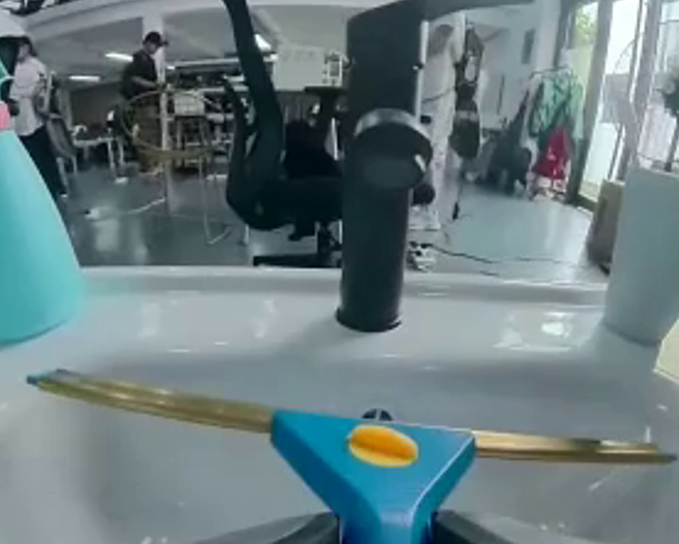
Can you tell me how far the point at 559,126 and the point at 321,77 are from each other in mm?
3170

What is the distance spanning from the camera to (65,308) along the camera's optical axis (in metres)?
0.223

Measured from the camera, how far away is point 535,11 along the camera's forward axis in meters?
4.176

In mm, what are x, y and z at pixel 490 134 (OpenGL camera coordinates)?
(2018, 1942, -4786)

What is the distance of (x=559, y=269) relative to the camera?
1.966 metres

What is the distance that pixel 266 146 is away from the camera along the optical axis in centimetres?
92.6

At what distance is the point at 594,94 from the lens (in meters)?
3.481

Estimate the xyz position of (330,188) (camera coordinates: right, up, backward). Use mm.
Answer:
(-24, 222, -988)

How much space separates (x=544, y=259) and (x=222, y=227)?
1.980 metres

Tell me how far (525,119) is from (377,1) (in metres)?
2.831

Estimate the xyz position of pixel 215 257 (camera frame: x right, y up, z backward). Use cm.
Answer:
(-60.6, 8.0, -180.7)

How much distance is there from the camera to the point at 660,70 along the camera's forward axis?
252.5cm

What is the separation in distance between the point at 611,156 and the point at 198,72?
590.4cm

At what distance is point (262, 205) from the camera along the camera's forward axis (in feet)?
3.332

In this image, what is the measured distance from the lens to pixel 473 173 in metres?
5.100

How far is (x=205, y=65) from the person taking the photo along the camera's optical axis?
5659mm
